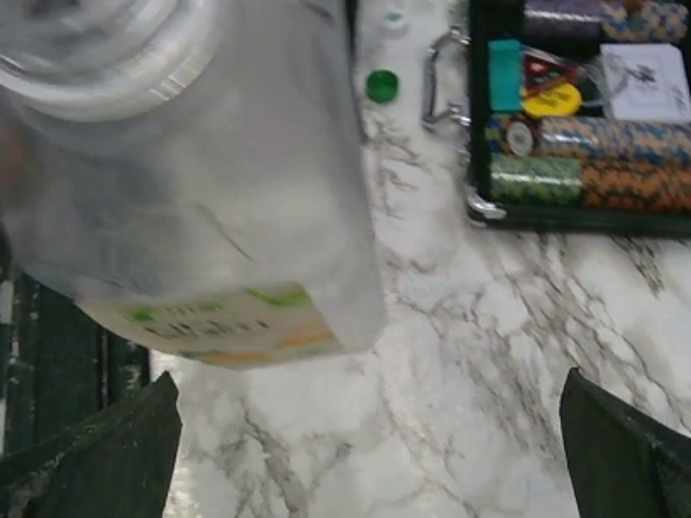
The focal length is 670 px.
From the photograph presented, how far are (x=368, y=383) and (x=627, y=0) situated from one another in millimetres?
427

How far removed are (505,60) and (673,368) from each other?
0.964ft

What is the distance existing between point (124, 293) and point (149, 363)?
348 millimetres

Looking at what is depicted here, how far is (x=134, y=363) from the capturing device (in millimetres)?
485

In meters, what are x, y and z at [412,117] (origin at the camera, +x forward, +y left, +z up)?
(0.590, -0.059, 0.123)

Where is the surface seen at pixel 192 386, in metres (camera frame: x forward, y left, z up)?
(0.464, 0.106, -0.089)

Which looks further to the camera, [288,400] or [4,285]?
[4,285]

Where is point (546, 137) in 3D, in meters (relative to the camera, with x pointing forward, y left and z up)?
(0.519, -0.157, 0.094)

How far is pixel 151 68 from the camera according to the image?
107 mm

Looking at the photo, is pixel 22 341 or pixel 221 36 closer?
pixel 221 36

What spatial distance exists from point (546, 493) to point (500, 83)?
339 millimetres

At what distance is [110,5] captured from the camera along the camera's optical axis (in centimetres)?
10.2

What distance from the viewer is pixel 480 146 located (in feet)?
1.72

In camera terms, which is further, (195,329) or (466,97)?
(466,97)

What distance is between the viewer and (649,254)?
0.51 meters

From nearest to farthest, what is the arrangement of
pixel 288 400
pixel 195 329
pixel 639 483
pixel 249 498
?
pixel 639 483 < pixel 195 329 < pixel 249 498 < pixel 288 400

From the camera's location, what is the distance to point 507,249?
51.5cm

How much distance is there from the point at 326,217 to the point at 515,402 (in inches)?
13.53

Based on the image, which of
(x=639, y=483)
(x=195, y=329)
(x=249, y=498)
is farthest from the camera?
(x=249, y=498)

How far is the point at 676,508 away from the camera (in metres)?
0.08

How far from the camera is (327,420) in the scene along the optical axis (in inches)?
17.60

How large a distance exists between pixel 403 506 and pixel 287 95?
34.1 cm

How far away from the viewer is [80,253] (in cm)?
14.1
